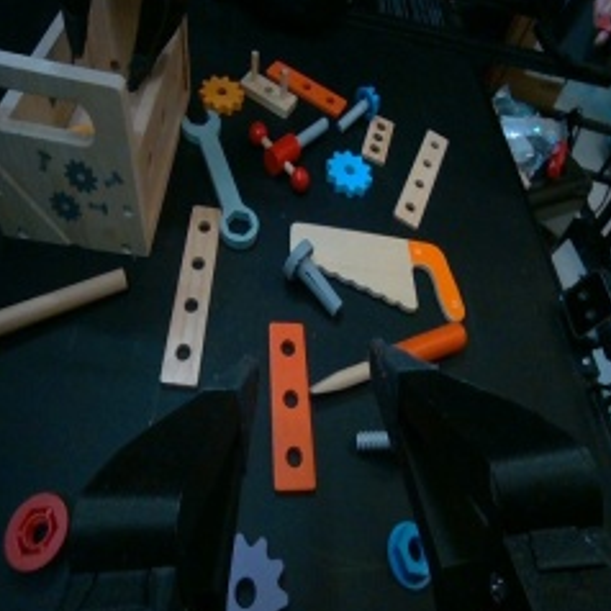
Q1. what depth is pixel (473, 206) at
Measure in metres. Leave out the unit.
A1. 0.407

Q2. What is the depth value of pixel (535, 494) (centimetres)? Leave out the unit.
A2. 7.1

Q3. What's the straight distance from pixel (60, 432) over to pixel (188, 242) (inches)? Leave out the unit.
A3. 5.4

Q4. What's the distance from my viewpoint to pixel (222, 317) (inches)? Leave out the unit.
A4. 12.0

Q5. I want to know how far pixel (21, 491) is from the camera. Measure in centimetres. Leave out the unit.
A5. 23.3

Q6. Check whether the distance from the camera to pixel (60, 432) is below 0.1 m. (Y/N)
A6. N

